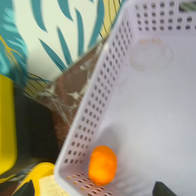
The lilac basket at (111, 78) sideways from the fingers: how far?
3.8 cm to the right.
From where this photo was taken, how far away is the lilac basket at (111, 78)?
Around 28.3 cm.
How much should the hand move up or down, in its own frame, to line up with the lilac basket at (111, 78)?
2.2 cm up.
